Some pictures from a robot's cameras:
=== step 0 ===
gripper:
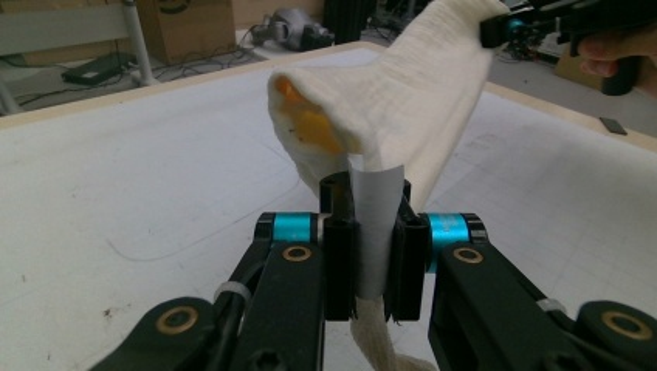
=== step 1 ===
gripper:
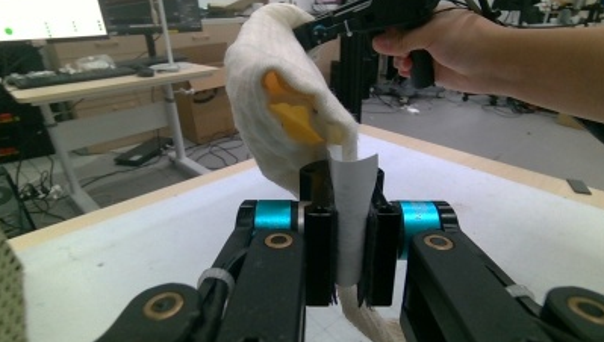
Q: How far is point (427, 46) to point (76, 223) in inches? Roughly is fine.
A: 20
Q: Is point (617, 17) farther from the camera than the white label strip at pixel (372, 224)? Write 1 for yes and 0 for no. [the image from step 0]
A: 1
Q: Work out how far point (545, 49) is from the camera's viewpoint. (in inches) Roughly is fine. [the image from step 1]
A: 10
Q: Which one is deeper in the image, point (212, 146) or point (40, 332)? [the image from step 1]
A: point (212, 146)
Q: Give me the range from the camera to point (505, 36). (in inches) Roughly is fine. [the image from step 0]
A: 11
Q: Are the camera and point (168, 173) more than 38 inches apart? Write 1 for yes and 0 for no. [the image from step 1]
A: 1
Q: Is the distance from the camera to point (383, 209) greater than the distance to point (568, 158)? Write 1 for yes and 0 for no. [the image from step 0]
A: 0
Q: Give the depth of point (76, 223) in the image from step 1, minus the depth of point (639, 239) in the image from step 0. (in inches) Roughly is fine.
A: 8
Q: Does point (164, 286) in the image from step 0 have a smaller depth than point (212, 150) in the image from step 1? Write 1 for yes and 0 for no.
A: 1
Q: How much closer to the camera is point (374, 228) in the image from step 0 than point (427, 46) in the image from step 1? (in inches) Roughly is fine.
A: 9
